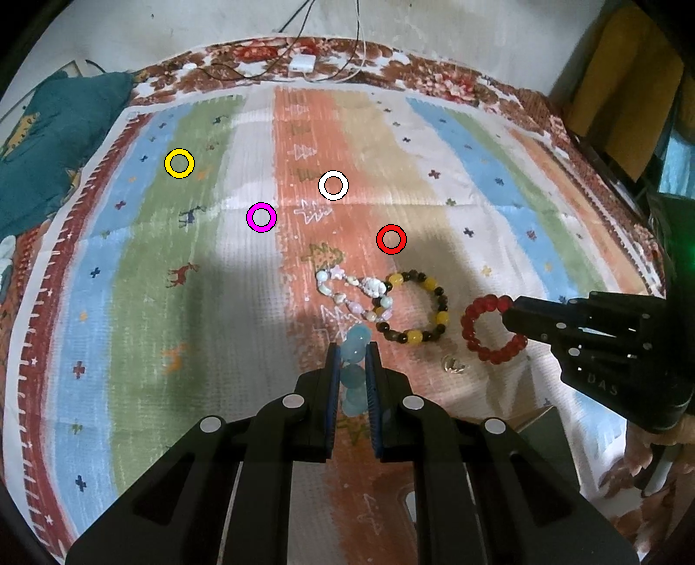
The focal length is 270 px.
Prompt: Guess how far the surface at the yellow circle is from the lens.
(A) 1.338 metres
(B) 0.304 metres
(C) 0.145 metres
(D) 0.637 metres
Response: (B)

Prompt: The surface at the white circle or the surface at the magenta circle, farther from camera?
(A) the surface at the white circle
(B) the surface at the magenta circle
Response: (A)

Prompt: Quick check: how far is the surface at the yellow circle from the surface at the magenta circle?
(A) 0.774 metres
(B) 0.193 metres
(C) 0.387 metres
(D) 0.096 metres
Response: (B)

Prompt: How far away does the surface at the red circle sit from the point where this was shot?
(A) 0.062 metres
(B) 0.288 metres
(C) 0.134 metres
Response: (B)

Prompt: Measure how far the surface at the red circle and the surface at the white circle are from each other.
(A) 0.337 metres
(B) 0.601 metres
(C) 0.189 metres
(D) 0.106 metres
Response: (D)

